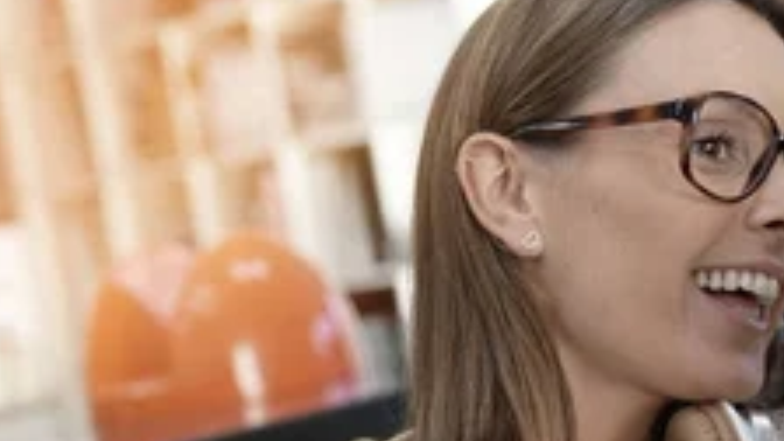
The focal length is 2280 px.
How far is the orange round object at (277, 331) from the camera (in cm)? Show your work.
Endpoints: (250, 232), (250, 423)
Physical size ≈ 26.1 cm
Size in pixels = 423 − 232 = 191 px
Depth = focal length × physical size ÷ size in pixels = 2280 × 26.1 ÷ 191 = 311.6 cm
